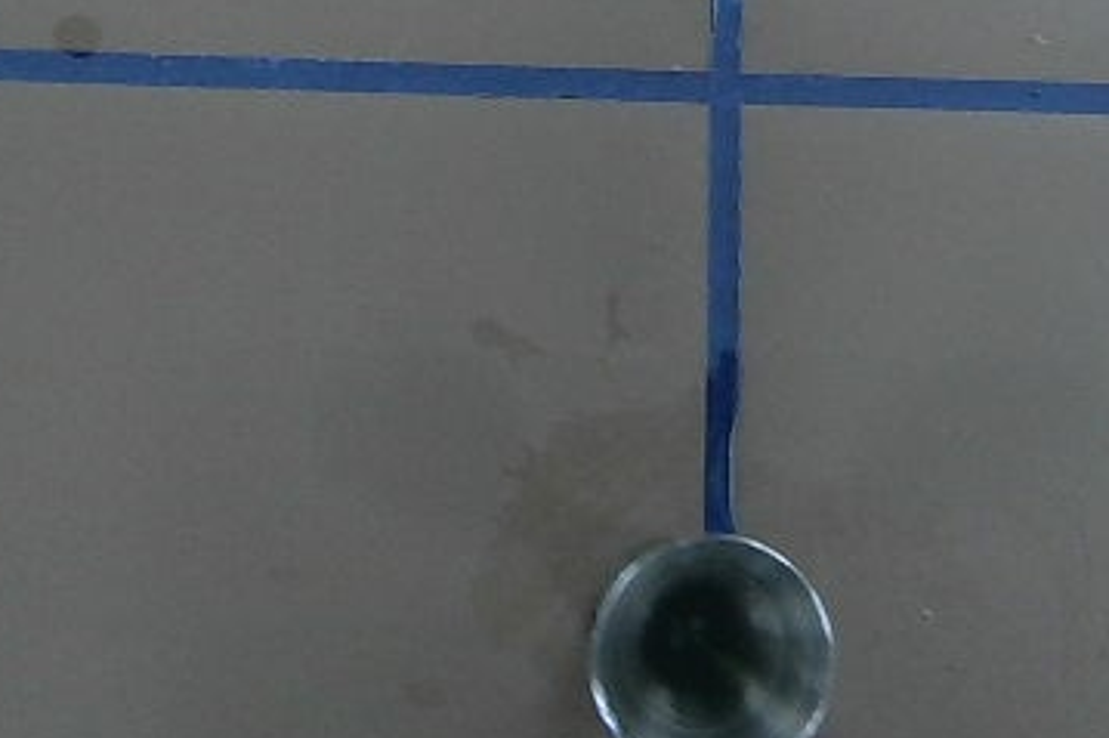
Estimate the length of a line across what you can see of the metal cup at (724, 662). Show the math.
True size ≈ 6.6 cm
Edges: (591, 662), (832, 662)
Apparent size = 832 - 591 = 241 px
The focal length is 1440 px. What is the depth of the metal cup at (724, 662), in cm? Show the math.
Distance from the camera = focal length * true size / apparent size = 1440 * 6.6 / 241 = 39.4 cm
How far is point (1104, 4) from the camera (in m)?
0.45
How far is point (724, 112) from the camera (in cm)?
43.0
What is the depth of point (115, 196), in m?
0.41
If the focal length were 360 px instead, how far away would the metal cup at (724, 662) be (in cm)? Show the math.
Distance from the camera = focal length * true size / apparent size = 360 * 6.6 / 241 = 9.9 cm
